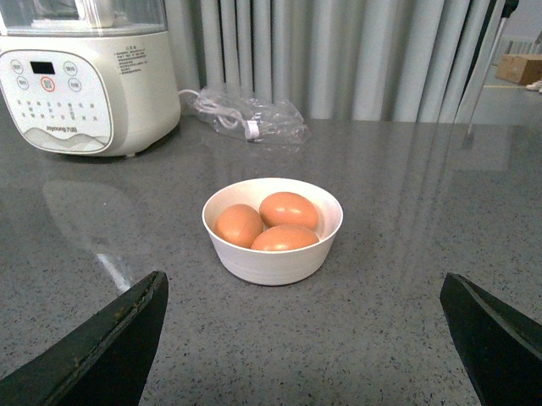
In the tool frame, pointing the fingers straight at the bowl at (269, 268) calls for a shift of 10mm left and 93mm down.
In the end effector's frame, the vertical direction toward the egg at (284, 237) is down.
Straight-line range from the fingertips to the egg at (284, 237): 155mm.
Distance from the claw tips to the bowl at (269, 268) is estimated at 149mm.
